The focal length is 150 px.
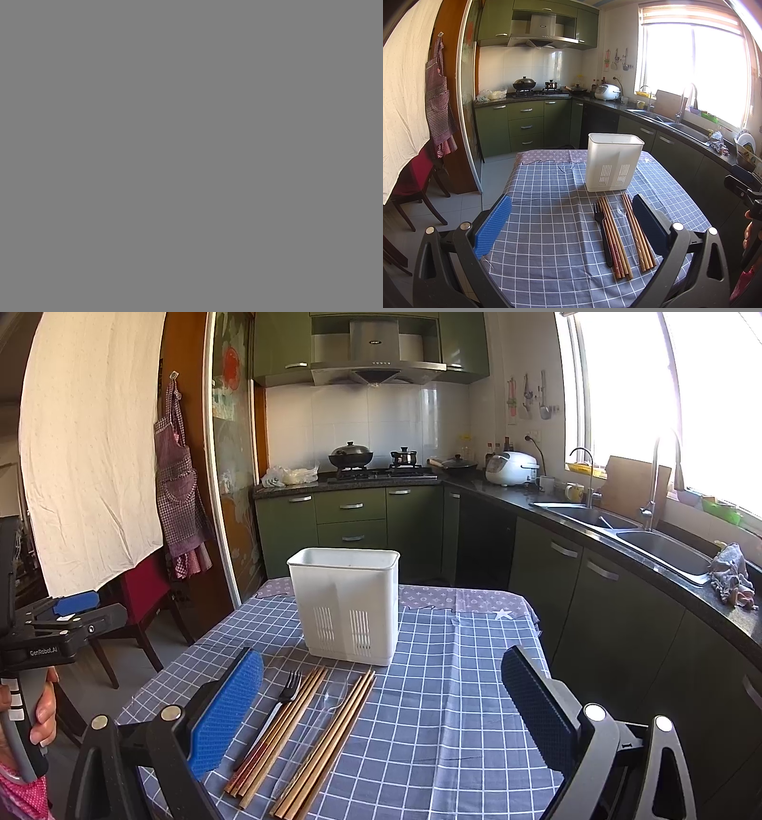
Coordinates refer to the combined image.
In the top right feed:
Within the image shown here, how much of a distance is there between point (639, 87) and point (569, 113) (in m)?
1.03

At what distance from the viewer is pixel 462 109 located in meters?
0.86

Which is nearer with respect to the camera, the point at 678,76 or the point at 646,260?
the point at 646,260

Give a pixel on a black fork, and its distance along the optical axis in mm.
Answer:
(602, 232), 291 mm

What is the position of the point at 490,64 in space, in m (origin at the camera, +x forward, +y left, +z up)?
(1.572, 1.166, 1.315)

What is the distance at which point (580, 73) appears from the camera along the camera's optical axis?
2311 millimetres

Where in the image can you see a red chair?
[409, 180]

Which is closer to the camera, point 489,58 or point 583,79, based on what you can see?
point 489,58

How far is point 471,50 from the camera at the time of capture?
3.400 feet

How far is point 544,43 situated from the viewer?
1.55 m

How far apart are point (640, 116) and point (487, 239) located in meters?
1.22

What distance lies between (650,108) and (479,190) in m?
2.00

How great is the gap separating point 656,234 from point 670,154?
3.327ft

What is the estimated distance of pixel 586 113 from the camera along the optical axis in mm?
1689

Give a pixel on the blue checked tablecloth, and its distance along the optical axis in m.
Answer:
[549,213], 0.334 m

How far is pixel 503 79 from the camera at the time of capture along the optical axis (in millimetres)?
1778

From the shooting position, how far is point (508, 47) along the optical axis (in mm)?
1558

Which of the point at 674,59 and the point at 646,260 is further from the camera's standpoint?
the point at 674,59

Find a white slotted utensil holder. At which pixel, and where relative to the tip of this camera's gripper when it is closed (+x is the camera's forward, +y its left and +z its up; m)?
(614, 162), offset (0.232, -0.110, 0.016)

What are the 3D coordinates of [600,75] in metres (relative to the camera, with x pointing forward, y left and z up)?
(1.983, -0.448, 1.233)

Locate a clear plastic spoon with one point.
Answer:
(625, 227)

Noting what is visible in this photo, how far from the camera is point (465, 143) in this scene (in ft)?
3.22
